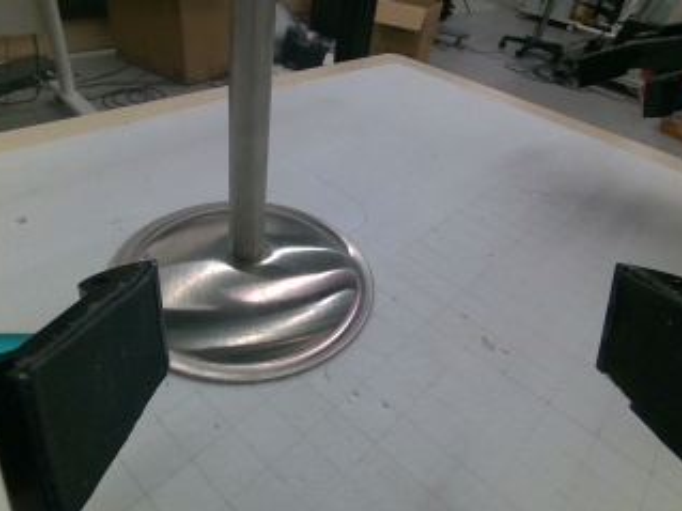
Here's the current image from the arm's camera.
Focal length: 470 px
Query: Which is farther away in this picture, the point at (623, 291) or the point at (39, 467)?
(a) the point at (39, 467)
(b) the point at (623, 291)
Result: b
Query: Which of these two is further from the camera: the point at (608, 274), the point at (460, 110)?
(a) the point at (460, 110)
(b) the point at (608, 274)
Result: a
Query: How far does the point at (251, 131) lie from the point of view of this shot?
(a) 10.7cm
(b) 41.9cm
(c) 21.2cm
(d) 83.0cm
Result: c
